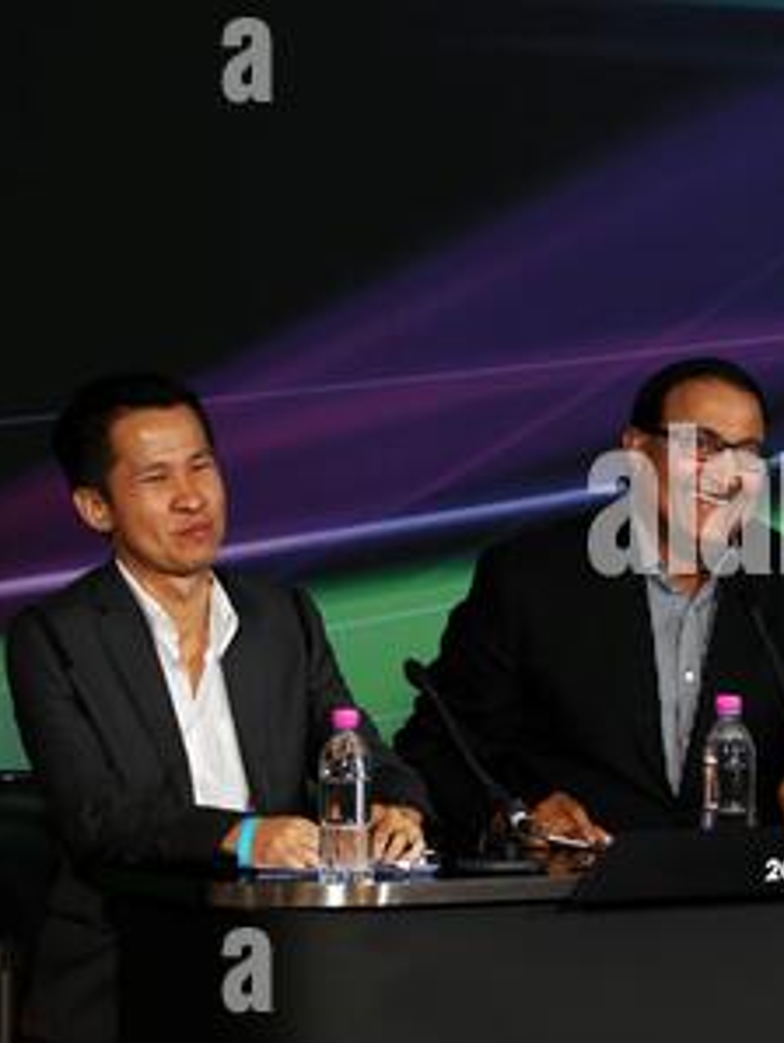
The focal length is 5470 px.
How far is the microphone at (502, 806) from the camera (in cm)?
769.5
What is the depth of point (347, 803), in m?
7.683
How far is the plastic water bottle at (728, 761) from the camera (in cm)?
876.0
